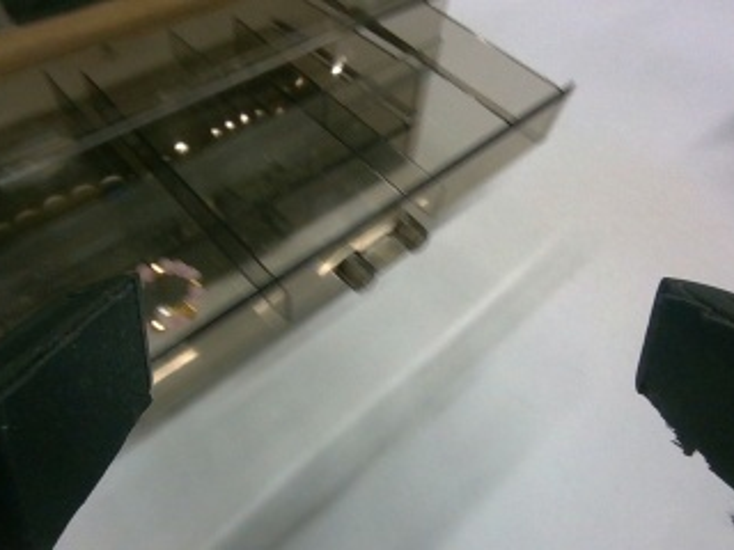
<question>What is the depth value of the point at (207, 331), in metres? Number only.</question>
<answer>0.128</answer>
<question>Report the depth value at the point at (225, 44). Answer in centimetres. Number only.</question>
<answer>29.5</answer>
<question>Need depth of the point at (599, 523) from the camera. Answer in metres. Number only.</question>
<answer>0.205</answer>
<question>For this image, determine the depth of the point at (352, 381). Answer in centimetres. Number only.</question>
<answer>22.7</answer>
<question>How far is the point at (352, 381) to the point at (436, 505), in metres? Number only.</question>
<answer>0.062</answer>
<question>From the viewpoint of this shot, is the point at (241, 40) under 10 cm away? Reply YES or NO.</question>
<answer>NO</answer>
